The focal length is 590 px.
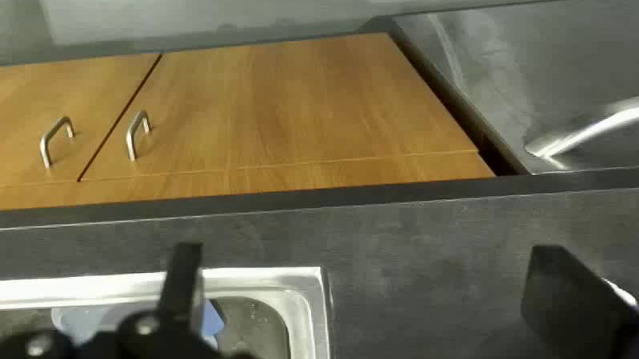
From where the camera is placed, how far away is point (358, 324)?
22.75 inches

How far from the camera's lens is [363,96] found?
2.849 feet

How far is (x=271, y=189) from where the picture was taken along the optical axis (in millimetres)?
605

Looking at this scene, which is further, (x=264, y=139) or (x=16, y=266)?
(x=264, y=139)

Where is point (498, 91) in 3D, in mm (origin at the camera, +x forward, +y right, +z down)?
(766, 220, -108)

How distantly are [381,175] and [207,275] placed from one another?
0.209 metres

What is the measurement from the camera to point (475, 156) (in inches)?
25.36

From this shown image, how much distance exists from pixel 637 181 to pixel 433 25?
711 mm

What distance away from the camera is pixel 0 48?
50.62 inches

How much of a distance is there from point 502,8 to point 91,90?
84.5 centimetres

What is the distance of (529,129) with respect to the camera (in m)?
0.638

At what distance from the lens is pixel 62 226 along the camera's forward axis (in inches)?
20.27

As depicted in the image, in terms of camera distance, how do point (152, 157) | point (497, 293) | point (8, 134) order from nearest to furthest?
1. point (497, 293)
2. point (152, 157)
3. point (8, 134)

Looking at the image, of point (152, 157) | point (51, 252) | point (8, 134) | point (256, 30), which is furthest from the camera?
point (256, 30)

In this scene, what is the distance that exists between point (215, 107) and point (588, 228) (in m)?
0.534

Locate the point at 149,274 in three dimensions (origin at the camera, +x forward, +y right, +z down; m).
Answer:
(0.538, -0.159, 0.089)

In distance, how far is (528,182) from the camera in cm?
54.2

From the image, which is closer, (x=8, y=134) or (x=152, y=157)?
(x=152, y=157)

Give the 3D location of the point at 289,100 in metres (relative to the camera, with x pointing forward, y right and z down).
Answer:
(0.876, -0.045, -0.116)

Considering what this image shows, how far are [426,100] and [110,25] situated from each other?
79.4cm

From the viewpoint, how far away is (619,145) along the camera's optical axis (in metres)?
0.586

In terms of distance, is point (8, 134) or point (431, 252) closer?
point (431, 252)

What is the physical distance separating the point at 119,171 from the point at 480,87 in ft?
1.527
